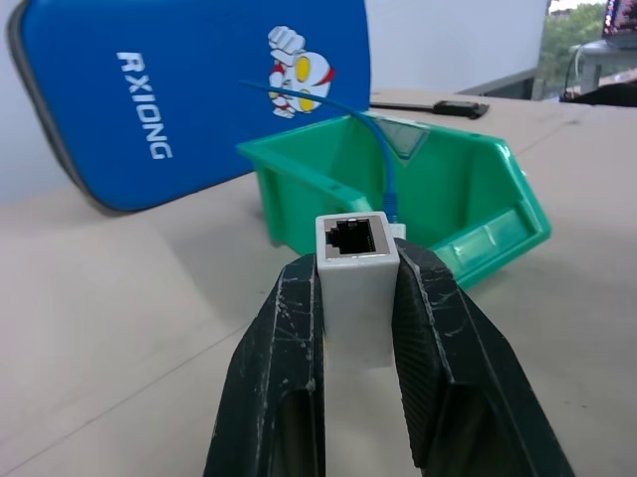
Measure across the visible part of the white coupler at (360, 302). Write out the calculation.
Actual span ~ 4.0 cm
Opposite edges: (355, 212), (364, 368)
Span in the image = sqrt((364 - 355)**2 + (368 - 212)**2) = 156 px
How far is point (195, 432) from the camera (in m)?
0.17
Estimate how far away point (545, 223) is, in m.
0.21
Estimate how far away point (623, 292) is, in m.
0.21
